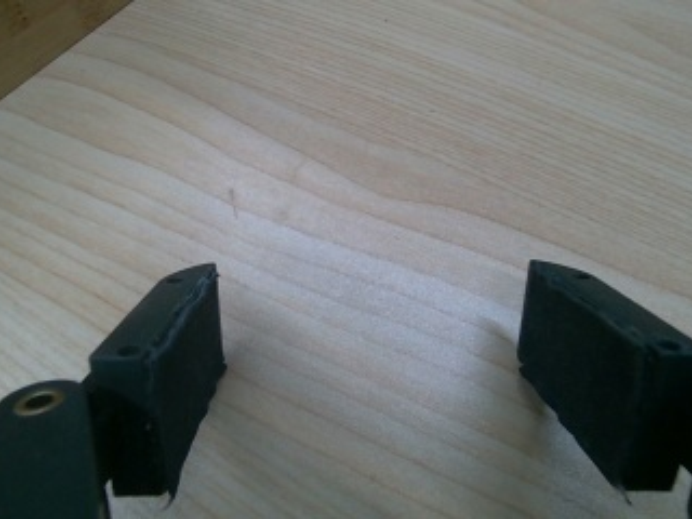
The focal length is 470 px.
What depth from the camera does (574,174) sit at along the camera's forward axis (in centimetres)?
13.4

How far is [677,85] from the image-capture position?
0.154 meters

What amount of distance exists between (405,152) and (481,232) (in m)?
0.033

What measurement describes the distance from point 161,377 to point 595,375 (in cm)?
6.2

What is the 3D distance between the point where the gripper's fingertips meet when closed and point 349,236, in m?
0.016

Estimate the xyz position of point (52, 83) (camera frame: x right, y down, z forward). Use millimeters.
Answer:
(-96, -57, 149)

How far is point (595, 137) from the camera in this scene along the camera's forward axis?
0.464ft

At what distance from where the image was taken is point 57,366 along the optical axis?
0.103 meters

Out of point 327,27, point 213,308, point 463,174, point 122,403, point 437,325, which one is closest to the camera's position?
point 122,403

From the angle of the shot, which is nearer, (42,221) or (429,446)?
(429,446)

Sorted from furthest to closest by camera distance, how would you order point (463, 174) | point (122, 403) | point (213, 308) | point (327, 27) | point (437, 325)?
point (327, 27) > point (463, 174) > point (437, 325) > point (213, 308) > point (122, 403)

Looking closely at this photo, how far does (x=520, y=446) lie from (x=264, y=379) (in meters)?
0.055

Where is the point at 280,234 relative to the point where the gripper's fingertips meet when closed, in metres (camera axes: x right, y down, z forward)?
(-0.022, -0.013, 0.009)

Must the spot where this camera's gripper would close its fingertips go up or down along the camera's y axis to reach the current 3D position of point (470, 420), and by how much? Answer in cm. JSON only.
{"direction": "down", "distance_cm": 2.7}

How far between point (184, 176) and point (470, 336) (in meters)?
0.087

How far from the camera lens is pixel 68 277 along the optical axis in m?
0.114

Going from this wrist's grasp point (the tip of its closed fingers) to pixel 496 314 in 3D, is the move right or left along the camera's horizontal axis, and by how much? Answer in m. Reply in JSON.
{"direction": "right", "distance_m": 0.030}

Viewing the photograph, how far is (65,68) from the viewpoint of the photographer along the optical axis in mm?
153

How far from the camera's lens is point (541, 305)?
8.4cm

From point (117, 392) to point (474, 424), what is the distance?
2.78 inches

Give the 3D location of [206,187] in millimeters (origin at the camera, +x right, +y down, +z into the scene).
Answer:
(-39, -20, 129)

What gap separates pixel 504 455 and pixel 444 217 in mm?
59

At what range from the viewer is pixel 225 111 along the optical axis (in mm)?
144

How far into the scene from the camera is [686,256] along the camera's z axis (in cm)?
12.1

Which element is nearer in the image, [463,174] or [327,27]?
[463,174]

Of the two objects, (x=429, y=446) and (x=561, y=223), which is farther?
(x=561, y=223)

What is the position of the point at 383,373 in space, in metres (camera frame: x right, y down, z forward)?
(0.008, 0.025, 0.104)
